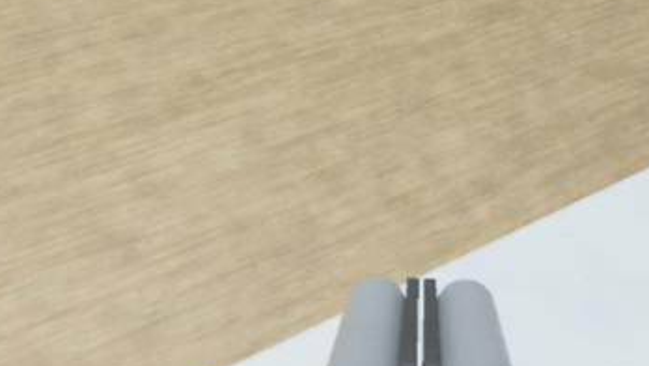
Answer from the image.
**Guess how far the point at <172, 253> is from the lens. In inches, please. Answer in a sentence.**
The z-distance from the camera to the point at <172, 253> is 43.3 in.

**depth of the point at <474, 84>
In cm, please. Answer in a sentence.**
From where the picture was taken, the point at <474, 84> is about 133.1 cm away.

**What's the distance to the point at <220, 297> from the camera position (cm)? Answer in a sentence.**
The z-distance from the camera to the point at <220, 297> is 107.0 cm.

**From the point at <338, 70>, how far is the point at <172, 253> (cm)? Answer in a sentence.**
In the real scene, the point at <338, 70> and the point at <172, 253> are separated by 47.1 cm, point to point.

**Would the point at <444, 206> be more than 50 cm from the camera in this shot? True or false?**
True.

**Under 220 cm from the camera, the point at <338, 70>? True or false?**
True.

